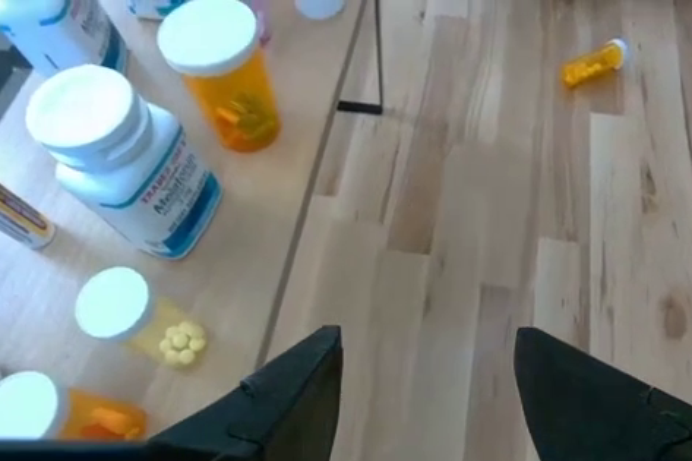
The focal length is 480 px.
What is the depth gap between the gripper fingertips and the small white-capped bottle at (62, 31), along the approach direction only, in millimeters?
approx. 182 millimeters

Robot, how far are your fingertips from the orange medicine bottle at (208, 31), in millimeters?
approx. 194 millimeters

The gripper needs to line up with the small white-capped bottle at (62, 31); what side-to-side move does that take, in millimeters?
190 millimeters to the left

In the gripper's own coordinates, how far up or down is the small white-capped bottle at (62, 31) from its approach axis, in millimeters?
89 millimeters up

